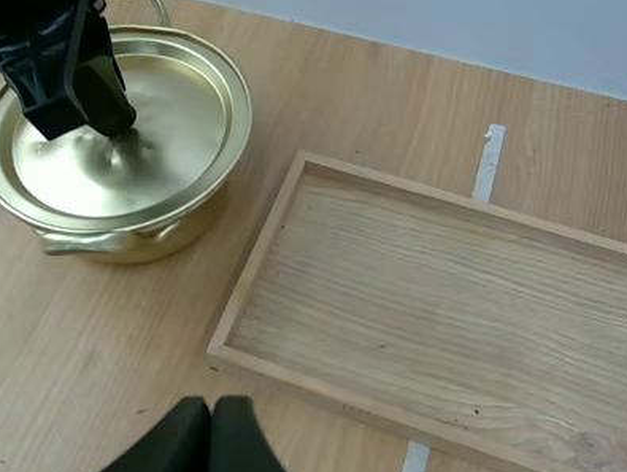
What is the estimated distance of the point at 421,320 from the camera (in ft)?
1.264

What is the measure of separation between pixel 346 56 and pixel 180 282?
0.783 ft

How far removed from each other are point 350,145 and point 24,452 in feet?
0.981

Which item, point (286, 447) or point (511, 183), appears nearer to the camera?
point (286, 447)

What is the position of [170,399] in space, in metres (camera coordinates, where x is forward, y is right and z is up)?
(0.363, -0.086, -0.098)

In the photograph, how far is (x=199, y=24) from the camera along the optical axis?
1.741ft

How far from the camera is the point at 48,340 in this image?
14.95 inches

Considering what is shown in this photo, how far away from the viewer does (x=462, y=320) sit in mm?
386

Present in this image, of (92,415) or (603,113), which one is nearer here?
(92,415)

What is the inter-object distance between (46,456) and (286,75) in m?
0.329

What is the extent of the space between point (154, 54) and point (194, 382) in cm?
21.7

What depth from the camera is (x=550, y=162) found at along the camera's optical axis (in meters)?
0.460

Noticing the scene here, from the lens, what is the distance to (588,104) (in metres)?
0.490

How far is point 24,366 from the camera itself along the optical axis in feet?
1.215

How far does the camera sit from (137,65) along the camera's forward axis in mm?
405

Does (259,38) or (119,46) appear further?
(259,38)

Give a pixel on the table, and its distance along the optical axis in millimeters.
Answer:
[11,396], 361 millimeters

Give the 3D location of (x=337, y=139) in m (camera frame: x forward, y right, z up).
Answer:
(0.469, 0.017, 0.073)
